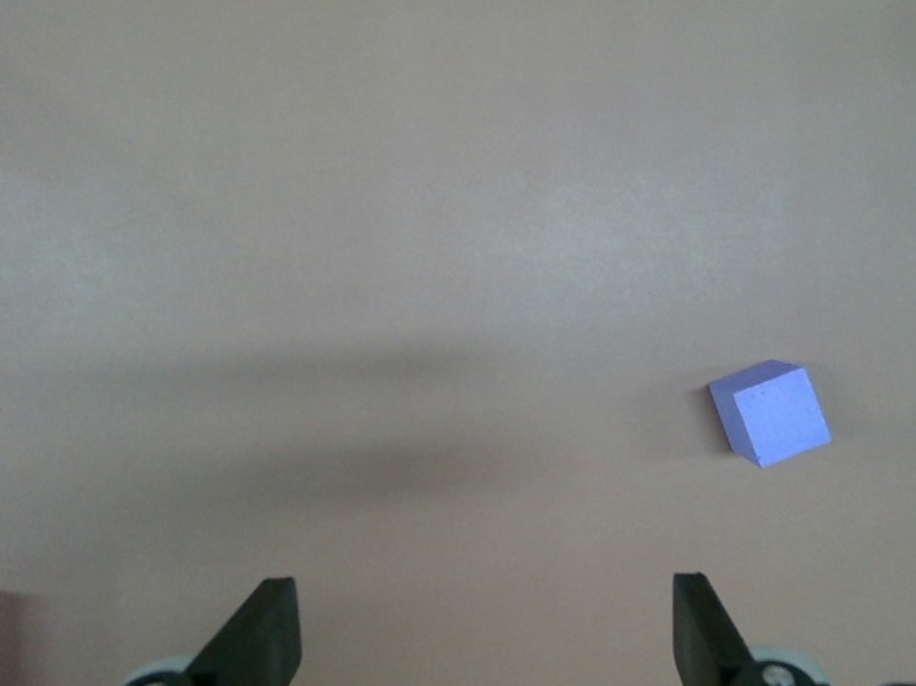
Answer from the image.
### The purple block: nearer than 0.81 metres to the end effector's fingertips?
Yes

